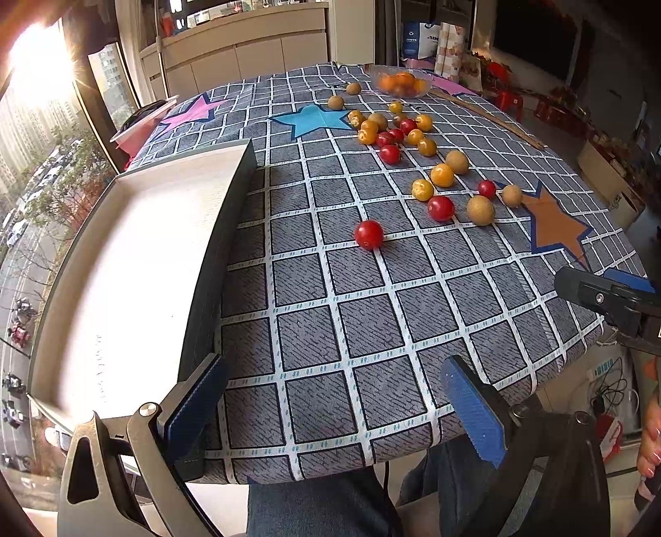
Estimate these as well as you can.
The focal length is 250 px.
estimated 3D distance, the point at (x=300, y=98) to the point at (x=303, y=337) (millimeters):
423
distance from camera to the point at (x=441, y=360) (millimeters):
139
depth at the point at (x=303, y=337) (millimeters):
152
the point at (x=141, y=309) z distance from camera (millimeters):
159
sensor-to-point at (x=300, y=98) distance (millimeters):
366
